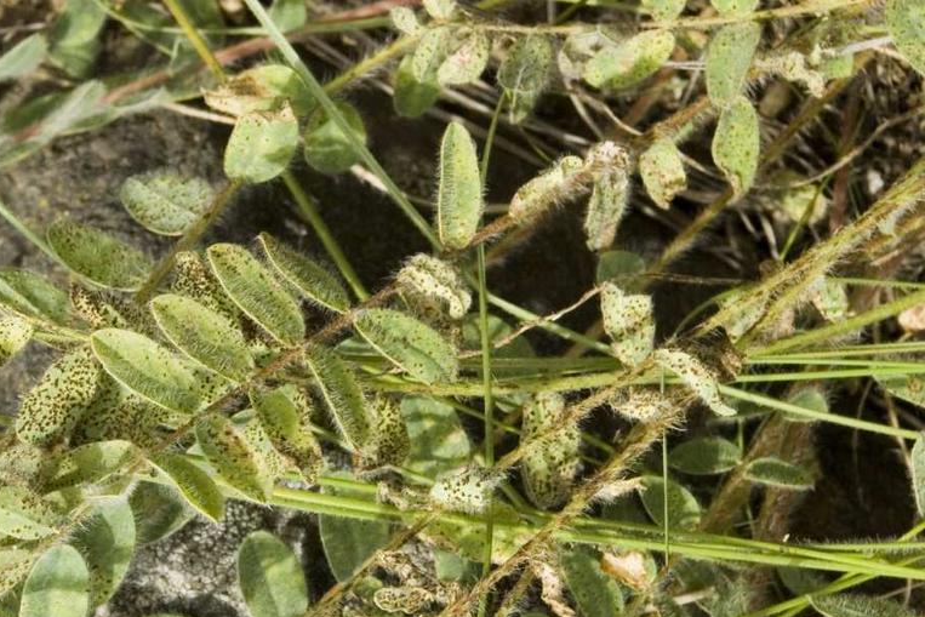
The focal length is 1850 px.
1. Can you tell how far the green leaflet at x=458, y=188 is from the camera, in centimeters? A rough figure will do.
approximately 18 cm
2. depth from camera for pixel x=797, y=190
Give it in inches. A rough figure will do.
approximately 9 in
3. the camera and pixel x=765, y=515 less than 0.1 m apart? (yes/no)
no
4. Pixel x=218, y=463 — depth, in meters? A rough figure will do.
approximately 0.17 m
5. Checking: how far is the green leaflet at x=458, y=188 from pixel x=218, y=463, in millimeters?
approximately 38 mm
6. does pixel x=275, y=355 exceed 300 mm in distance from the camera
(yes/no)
no
